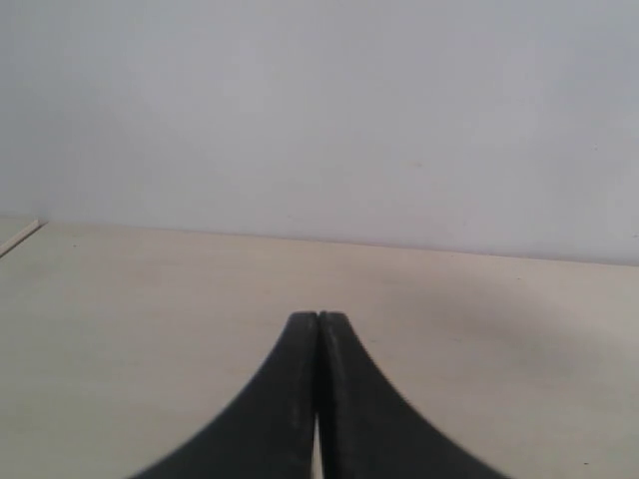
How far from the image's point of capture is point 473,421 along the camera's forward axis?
41.6 centimetres

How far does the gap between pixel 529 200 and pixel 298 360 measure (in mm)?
668

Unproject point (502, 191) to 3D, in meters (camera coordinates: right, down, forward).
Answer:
(0.255, -0.036, 0.681)

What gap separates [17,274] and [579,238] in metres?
0.74

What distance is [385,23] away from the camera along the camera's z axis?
1.903ft

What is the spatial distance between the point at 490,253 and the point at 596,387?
28.7 centimetres

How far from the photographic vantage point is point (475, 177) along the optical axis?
2.207 feet

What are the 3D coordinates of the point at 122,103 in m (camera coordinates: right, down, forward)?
(-0.251, -0.147, 0.637)

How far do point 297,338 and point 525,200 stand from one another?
65.9cm

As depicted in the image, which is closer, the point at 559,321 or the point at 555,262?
the point at 559,321

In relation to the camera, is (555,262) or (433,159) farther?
(555,262)

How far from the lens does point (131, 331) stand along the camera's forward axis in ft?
1.63

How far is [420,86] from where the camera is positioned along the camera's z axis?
0.61 metres

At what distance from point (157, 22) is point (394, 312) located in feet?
1.44

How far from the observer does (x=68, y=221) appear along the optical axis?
0.72 metres

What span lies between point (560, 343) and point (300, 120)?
40.0 centimetres

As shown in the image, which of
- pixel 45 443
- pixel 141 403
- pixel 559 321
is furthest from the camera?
pixel 559 321

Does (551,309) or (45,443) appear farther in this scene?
(551,309)

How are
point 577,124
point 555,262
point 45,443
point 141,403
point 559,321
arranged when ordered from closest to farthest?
point 45,443 → point 141,403 → point 559,321 → point 577,124 → point 555,262

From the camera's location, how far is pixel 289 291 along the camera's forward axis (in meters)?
0.59

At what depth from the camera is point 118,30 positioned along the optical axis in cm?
59.3

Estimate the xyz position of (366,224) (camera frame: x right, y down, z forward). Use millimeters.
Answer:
(72, 10, 713)

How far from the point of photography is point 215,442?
2.58 inches
